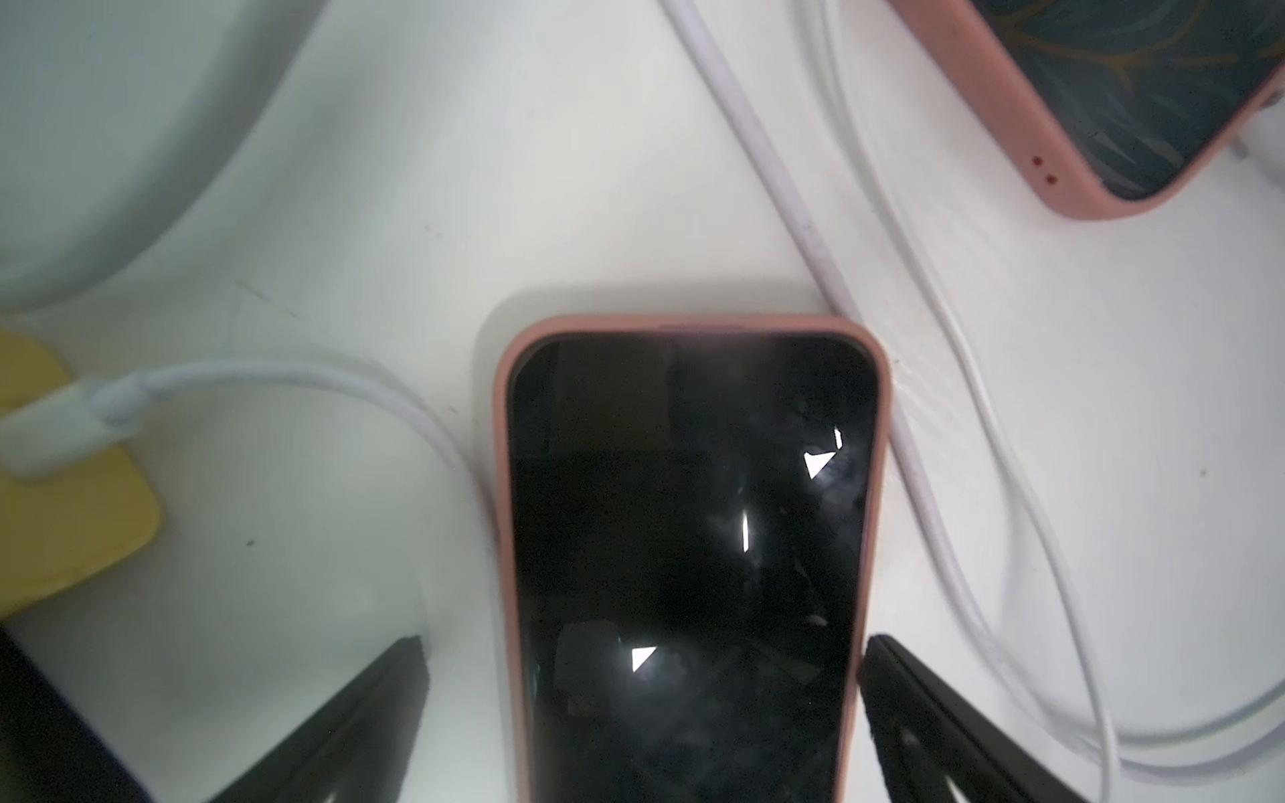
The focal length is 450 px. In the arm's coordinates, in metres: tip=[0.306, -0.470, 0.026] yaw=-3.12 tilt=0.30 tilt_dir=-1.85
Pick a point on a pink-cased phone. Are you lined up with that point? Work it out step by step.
Pink-cased phone: pixel (687, 557)
Where the gripper would land: (641, 652)
Error right in the picture: about 0.008 m
Error up in the picture: about 0.022 m
Picture right, in the arm's axes = (cos(yaw), sin(yaw)) = (cos(-3.12), sin(-3.12)) = (-1.000, -0.022)
Picture up, in the arm's axes = (-sin(yaw), cos(yaw)) = (0.022, -1.000)
Move = error right * picture right + error up * picture up = 0.008 * (-1.000, -0.022) + 0.022 * (0.022, -1.000) = (-0.008, -0.022) m
Target = tip + move = (0.306, -0.470) + (-0.008, -0.022) = (0.298, -0.492) m
Distance to move = sqrt((-0.008)^2 + (-0.022)^2) = 0.023 m
Lined up (within 0.02 m)? 0.023 >= 0.02, so no
